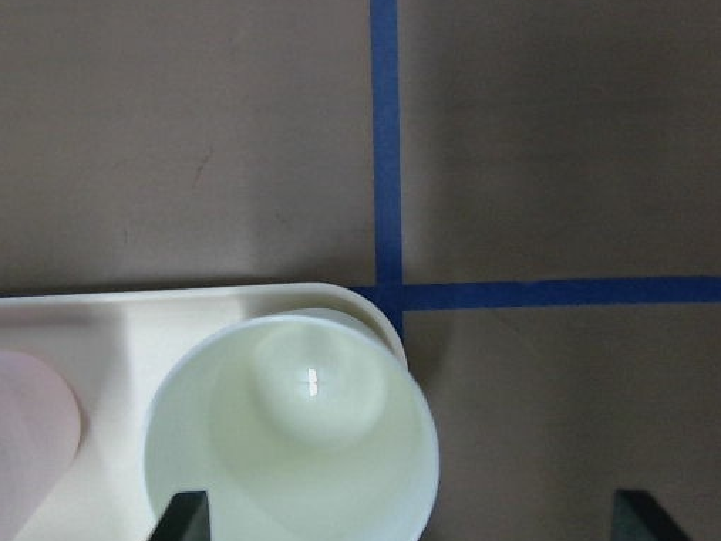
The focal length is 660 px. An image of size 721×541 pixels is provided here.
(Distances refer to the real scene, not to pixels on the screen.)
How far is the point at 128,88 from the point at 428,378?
6.12 inches

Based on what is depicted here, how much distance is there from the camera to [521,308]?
247 mm

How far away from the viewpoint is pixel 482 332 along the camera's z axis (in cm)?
24.8

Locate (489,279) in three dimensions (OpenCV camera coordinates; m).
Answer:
(0.048, 0.003, 0.246)

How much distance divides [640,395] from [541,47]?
0.442 feet

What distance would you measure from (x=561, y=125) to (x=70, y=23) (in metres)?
0.184

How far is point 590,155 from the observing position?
0.241 meters

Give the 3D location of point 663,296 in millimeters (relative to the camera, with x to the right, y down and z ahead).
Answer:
(113, 10, 245)

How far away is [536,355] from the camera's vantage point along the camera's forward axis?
0.814 feet

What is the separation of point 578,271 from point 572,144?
47mm

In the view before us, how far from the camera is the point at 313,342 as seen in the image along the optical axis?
248mm

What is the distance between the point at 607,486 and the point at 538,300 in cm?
7.7

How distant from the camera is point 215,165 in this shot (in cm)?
24.5

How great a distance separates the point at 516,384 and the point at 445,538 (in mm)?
67

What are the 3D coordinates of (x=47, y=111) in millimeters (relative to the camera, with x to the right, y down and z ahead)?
(-116, -59, 245)

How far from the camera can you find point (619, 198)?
0.242m

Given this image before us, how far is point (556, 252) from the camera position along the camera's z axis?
0.245 m

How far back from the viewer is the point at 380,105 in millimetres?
242
